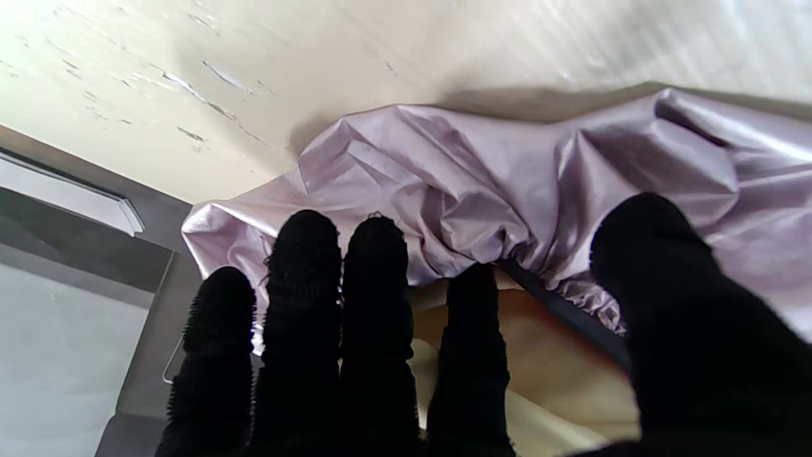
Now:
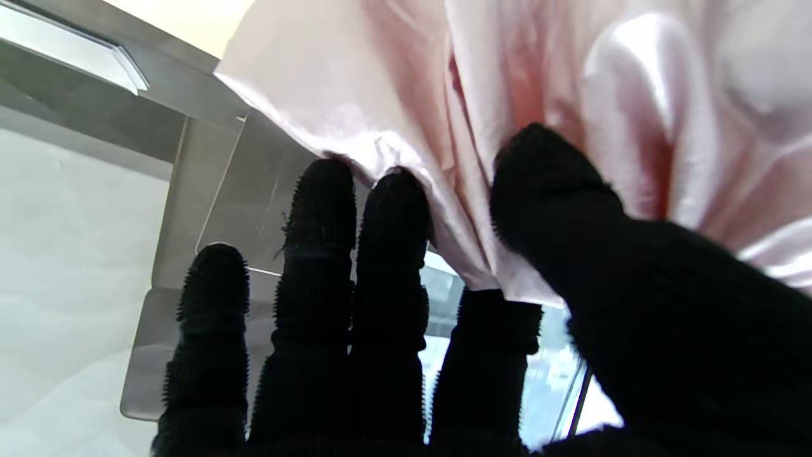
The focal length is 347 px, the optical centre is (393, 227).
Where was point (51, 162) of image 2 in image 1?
[48, 294]
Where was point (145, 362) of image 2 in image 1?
out of view
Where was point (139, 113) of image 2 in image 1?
[132, 253]
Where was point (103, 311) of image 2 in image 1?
[65, 435]
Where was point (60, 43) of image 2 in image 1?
[76, 200]
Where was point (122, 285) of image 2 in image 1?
[88, 408]
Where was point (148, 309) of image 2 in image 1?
[110, 434]
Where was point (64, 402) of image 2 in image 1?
out of view
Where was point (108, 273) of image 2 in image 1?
[77, 397]
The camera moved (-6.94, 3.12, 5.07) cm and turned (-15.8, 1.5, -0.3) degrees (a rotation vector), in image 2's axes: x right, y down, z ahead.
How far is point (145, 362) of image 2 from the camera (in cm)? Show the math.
In image 1: out of view, so can't triangulate
Estimated depth ~ 40.1 cm
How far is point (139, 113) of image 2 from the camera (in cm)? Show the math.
In image 1: (132, 253)
Lens distortion: small
With the camera's turn undone = (132, 253) rotated by (15.8, -1.5, 0.3) degrees = (113, 154)
Disparity in y = 154 - 113 = 41 px
Pixels from centre = 154 - 227 = -73 px
Depth = (focal length * move down - pixels from centre * move ahead) / disparity = (347 * 3.12 - (-73) * 5.07) / 41 = (1082.64 - (-370.11)) / 41 = 1452.75 / 41 = 35.4 cm
